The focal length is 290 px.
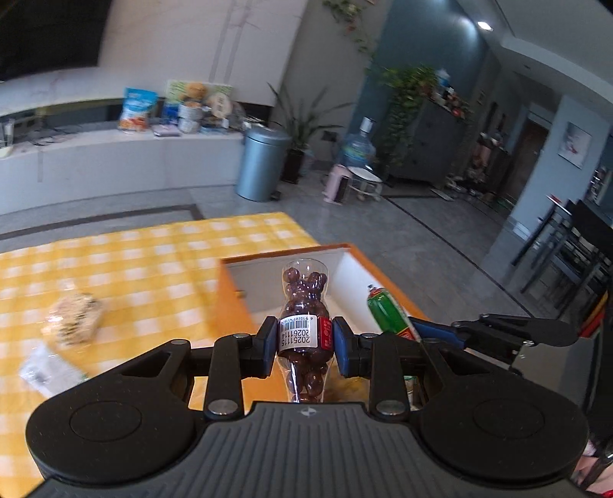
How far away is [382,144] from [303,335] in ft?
8.997

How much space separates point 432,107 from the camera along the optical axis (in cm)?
232.3

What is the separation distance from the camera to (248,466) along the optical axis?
4.4cm

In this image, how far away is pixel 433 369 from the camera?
0.255ft

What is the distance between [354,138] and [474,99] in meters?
2.393

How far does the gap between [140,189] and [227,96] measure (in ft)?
2.498

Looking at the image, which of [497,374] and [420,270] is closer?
[497,374]

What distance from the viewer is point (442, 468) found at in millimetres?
42

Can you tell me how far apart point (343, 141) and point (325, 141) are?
0.178m

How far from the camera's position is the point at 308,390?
0.126 meters

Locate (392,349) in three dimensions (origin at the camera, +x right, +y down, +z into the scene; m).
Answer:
(0.027, 0.031, 0.091)

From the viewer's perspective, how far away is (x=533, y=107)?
357.2cm

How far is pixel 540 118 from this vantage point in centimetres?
349.9

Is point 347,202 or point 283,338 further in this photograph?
point 347,202

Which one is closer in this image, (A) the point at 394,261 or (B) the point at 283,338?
(B) the point at 283,338

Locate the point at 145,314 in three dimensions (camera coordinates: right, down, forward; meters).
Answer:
(-0.229, 0.081, 0.345)

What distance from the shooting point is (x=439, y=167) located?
3078 mm

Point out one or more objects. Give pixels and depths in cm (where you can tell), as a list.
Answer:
- sausage (385, 314): 19.9 cm
- flat white snack packet (46, 370)
